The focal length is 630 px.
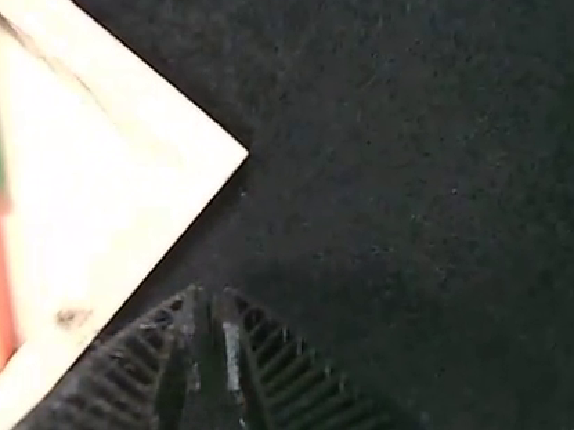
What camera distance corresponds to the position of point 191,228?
13.6cm

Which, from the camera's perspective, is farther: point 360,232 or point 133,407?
point 360,232

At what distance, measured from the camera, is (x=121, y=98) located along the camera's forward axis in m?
0.13

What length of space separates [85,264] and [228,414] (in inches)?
1.85

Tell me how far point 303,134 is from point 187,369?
0.183 ft

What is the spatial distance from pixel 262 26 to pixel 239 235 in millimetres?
45

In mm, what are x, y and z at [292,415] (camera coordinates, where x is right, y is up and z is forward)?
(1, -31, 96)

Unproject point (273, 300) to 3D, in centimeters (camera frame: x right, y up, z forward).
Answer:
(-0.3, -1.9, 14.1)

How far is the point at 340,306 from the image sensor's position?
0.14 meters

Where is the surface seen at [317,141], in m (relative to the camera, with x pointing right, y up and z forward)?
(0.007, 0.016, 0.138)

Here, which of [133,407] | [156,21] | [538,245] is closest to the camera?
[133,407]

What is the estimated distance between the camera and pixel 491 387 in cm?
15.3

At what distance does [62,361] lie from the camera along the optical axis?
0.428 ft

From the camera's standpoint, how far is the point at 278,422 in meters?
0.10

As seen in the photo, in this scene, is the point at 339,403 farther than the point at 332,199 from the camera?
No

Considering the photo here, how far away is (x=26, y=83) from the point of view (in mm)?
126

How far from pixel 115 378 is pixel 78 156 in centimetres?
4.9

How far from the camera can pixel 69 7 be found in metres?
0.12

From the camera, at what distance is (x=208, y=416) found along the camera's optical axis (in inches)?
5.59

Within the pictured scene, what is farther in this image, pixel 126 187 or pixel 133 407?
pixel 126 187

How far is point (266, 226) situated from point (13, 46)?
2.51 inches

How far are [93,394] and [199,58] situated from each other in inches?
2.79

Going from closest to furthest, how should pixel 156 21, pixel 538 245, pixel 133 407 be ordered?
pixel 133 407 < pixel 156 21 < pixel 538 245
